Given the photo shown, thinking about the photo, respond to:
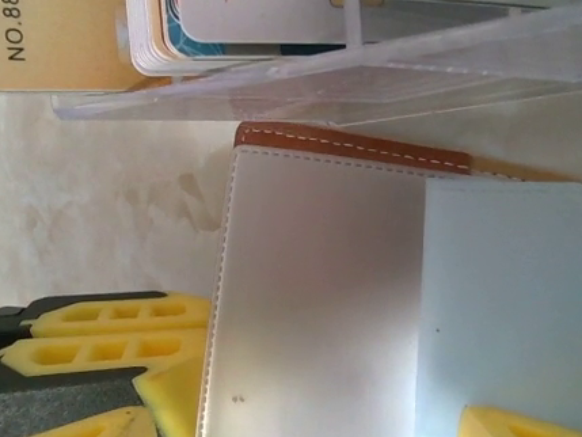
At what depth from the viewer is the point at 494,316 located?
9.0 centimetres

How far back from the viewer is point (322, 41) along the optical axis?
8.3 centimetres

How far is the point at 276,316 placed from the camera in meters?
0.11

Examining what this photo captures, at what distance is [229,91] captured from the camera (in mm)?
90

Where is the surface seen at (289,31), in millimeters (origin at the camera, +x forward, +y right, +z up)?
(81, 0, 28)

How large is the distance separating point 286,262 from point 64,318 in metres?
0.07

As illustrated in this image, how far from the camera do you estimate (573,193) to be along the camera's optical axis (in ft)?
0.29

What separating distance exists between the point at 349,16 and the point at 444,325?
54mm

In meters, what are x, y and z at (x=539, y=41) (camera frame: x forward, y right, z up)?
(0.068, 0.032, 0.023)

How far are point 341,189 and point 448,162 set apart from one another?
0.98 inches

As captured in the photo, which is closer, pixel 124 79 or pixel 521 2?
pixel 521 2

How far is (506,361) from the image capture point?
0.09 m

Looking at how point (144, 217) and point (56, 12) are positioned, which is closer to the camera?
point (56, 12)

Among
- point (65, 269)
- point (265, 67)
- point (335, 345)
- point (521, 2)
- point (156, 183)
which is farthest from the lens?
point (65, 269)

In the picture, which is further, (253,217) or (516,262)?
(253,217)

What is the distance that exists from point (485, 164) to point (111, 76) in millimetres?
79

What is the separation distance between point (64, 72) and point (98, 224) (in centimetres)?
14.3

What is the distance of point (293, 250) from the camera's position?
0.11m

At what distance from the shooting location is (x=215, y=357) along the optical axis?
0.11 m

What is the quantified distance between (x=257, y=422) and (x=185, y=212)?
95 mm

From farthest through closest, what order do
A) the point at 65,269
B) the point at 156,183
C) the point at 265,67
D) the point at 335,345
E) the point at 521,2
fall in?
the point at 65,269, the point at 156,183, the point at 335,345, the point at 265,67, the point at 521,2

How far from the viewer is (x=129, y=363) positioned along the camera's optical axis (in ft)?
0.39

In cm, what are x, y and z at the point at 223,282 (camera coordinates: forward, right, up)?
(11.5, -1.5, -1.4)
